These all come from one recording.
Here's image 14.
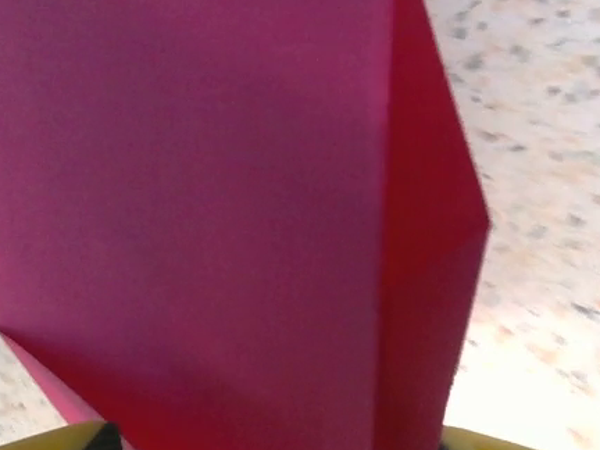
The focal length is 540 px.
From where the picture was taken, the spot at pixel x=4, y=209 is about 4.3 in away.
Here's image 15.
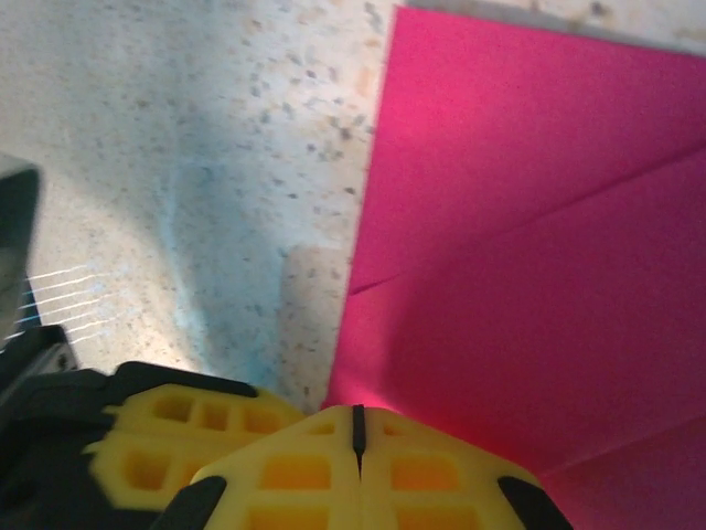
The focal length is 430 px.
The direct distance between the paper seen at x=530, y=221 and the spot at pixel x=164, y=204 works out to 5.7 in.
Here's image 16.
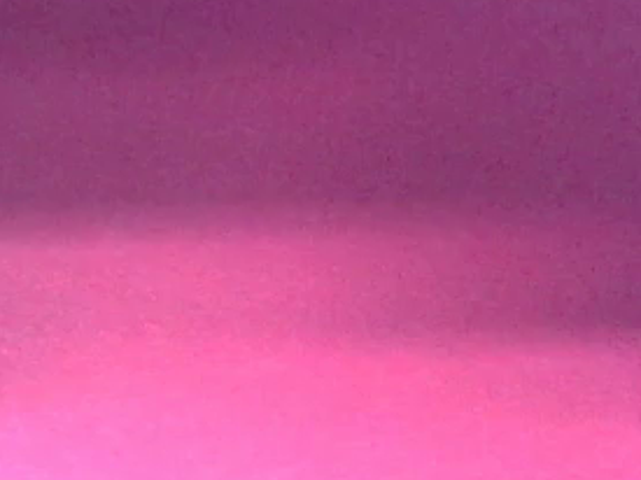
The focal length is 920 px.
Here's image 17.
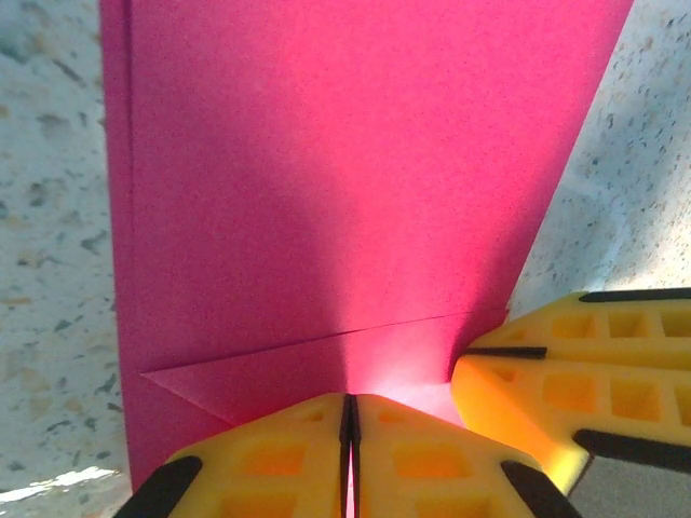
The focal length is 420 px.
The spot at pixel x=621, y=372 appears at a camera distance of 3.5 in.
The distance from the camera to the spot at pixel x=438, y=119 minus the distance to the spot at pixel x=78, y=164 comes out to 1.1 in.
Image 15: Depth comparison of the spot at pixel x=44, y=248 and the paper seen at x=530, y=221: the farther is the spot at pixel x=44, y=248.
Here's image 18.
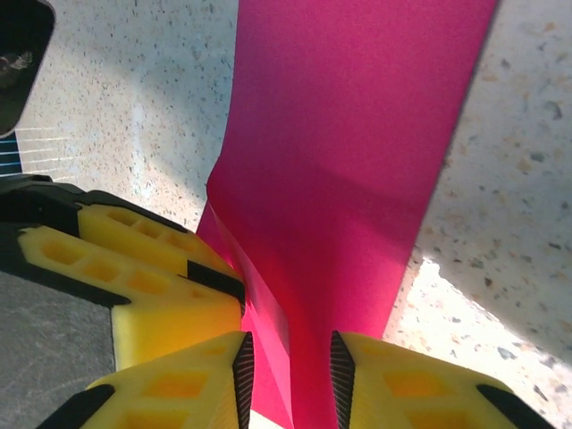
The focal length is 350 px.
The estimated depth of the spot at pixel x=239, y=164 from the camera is 6.3 in.
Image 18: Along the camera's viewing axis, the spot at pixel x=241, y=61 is 5.7 in out.
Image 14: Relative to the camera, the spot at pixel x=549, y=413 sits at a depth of 5.4 in.
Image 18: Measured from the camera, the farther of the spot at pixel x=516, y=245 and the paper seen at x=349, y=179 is the paper seen at x=349, y=179.
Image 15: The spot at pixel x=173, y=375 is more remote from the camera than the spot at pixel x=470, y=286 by 1.8 in.
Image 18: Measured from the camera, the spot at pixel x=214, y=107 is 6.4 in away.
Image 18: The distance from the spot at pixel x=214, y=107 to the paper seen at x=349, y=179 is 3.1 in.
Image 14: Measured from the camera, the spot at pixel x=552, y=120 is 4.9 in away.
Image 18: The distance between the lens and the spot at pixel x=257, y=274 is 5.8 in.
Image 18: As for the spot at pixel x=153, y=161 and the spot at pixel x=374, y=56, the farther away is the spot at pixel x=153, y=161.
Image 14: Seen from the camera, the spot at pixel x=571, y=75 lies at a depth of 4.8 in.
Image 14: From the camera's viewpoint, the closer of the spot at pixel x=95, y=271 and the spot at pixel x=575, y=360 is the spot at pixel x=95, y=271.
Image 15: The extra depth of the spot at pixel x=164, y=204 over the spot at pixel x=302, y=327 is 1.9 in.
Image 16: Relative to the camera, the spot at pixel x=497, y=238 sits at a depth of 3.8 in.
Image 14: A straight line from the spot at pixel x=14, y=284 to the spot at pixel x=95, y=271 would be 1.0 in long.
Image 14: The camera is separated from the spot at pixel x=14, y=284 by 4.5 in.
